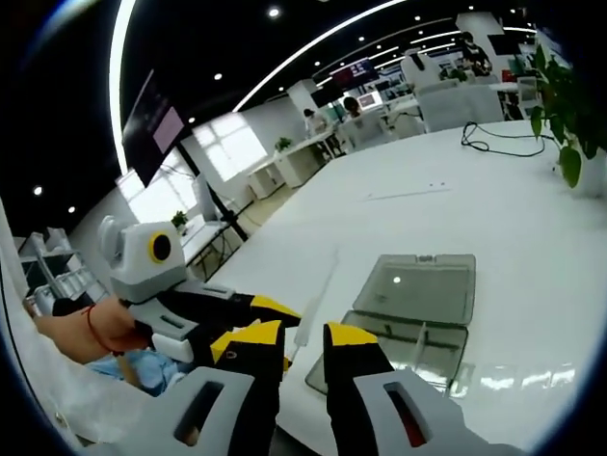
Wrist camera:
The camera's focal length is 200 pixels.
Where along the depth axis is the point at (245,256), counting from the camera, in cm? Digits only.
70.5

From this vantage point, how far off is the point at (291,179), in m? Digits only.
4.196

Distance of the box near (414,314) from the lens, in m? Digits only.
0.210

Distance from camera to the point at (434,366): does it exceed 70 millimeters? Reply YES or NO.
YES

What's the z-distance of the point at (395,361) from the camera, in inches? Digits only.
7.7

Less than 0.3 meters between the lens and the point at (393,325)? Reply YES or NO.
YES

